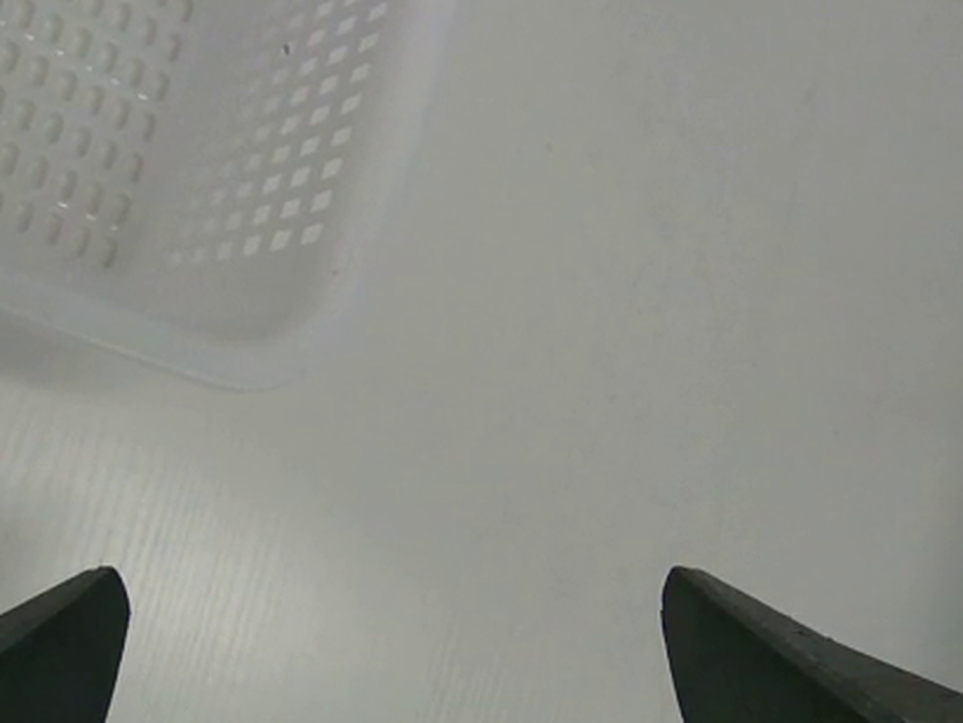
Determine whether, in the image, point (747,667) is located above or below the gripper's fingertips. below
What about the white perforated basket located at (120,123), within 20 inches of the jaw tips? yes
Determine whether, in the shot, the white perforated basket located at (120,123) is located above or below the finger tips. above
